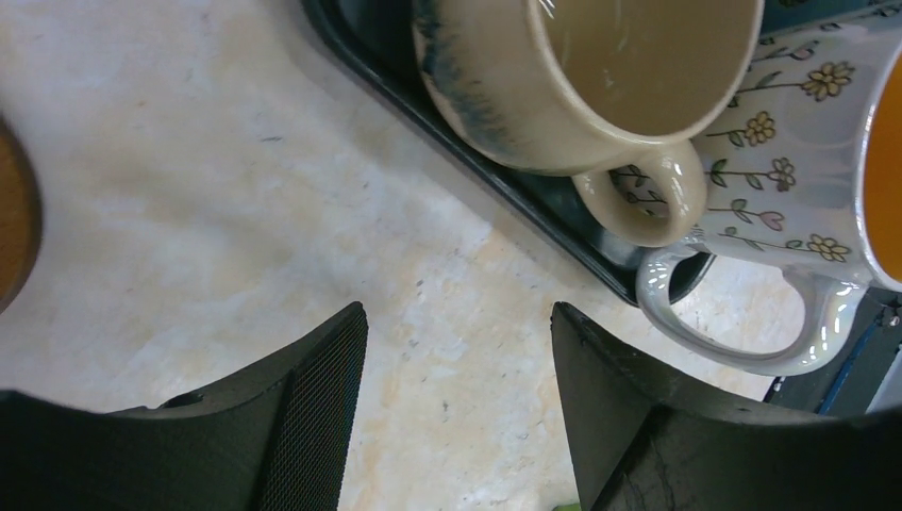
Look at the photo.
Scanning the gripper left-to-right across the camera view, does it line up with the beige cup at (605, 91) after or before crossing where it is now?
after
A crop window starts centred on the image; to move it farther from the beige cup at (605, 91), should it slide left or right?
left
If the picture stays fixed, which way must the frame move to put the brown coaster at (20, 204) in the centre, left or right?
left
